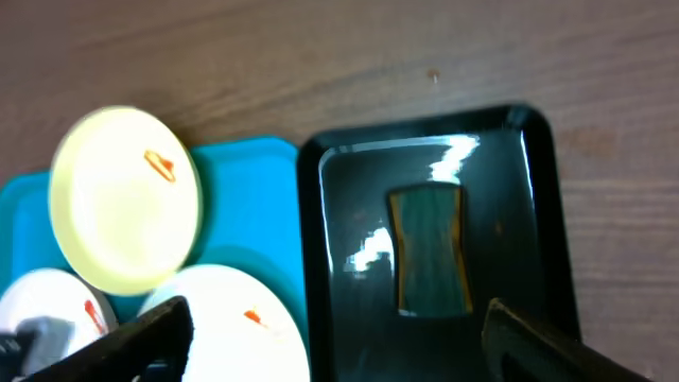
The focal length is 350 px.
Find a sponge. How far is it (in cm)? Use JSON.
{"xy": [431, 252], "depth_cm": 27.7}
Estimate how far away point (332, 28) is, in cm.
33.0
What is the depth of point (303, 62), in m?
0.334
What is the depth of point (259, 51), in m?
0.350
